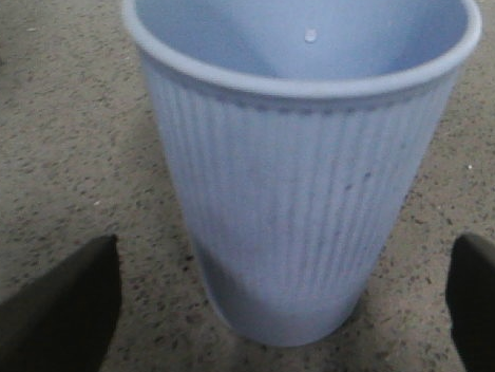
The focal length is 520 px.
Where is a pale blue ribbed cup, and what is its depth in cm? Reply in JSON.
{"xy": [303, 58], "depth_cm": 15.8}
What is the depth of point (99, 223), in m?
0.203
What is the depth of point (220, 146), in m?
0.102
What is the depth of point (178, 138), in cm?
11.1
